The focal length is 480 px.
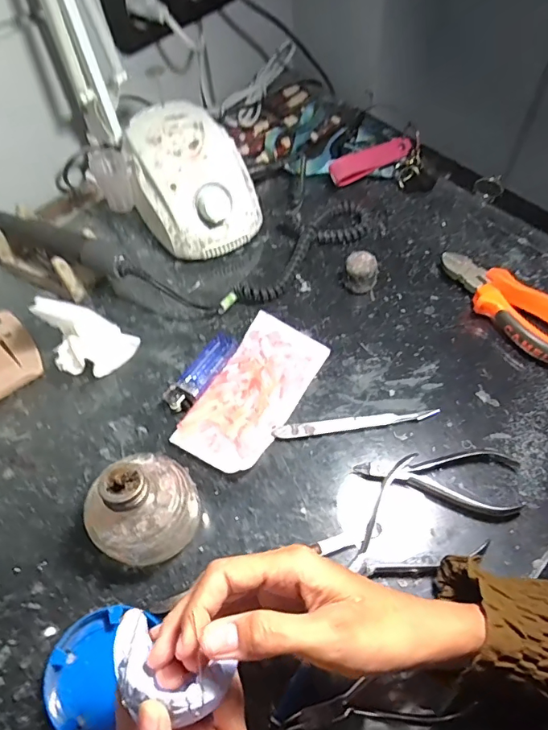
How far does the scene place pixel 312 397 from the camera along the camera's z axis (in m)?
0.414

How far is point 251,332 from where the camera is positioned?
43.7cm

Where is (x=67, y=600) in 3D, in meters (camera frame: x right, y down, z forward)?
(-0.146, 0.168, 0.341)

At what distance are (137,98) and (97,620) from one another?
525 mm

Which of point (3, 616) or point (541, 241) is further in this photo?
point (541, 241)

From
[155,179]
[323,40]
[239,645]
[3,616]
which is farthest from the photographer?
[323,40]

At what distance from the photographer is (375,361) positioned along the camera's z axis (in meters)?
0.429

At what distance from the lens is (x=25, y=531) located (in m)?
0.370

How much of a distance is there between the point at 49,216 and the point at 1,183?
1.99 inches

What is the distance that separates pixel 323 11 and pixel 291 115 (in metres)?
0.137

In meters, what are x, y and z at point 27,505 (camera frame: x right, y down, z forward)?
(-0.189, 0.110, 0.380)

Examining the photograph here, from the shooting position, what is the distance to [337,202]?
0.517 meters

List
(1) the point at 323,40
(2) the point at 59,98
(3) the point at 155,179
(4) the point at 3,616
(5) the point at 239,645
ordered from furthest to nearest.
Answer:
(1) the point at 323,40
(2) the point at 59,98
(3) the point at 155,179
(4) the point at 3,616
(5) the point at 239,645

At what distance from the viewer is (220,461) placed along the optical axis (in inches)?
15.12

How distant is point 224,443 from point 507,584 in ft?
0.750

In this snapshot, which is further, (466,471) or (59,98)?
(59,98)

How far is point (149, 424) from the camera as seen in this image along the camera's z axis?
41.1 centimetres

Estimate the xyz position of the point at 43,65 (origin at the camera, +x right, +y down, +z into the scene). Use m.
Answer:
(-0.216, -0.280, 0.500)

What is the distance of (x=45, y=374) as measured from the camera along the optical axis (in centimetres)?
44.0

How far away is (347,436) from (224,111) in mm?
441

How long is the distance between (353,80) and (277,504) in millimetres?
551

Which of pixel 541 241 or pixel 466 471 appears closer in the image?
pixel 466 471

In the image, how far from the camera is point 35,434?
412 mm
